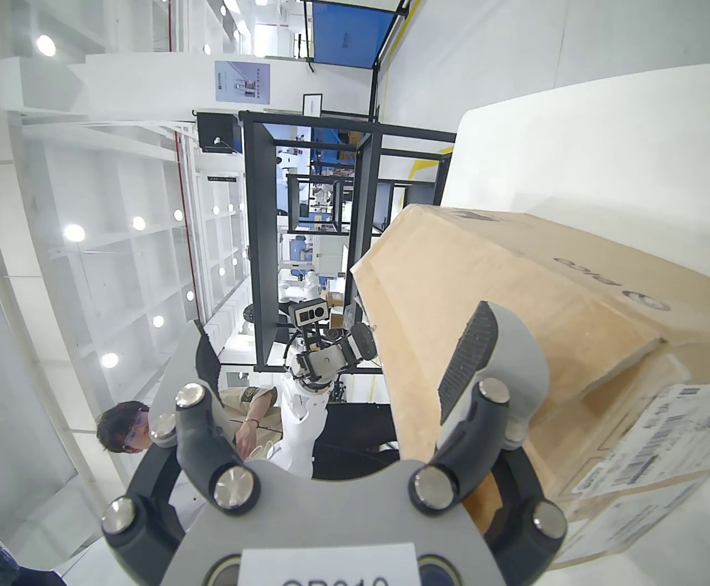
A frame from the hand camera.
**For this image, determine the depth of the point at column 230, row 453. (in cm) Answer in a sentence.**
Measured from the camera, the point at column 230, row 453 is 6.5 cm away.

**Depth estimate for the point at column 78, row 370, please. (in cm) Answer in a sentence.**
The z-distance from the camera to the point at column 78, row 370 is 293.6 cm.

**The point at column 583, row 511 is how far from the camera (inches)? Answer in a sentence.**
The point at column 583, row 511 appears at a camera distance of 5.2 in.

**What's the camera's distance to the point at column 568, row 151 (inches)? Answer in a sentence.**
Measured from the camera, the point at column 568, row 151 is 11.2 in away.

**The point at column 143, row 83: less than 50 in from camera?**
No.

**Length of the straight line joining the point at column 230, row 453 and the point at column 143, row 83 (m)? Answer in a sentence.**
From the point at column 230, row 453 to the point at column 143, row 83 it is 3.792 m.

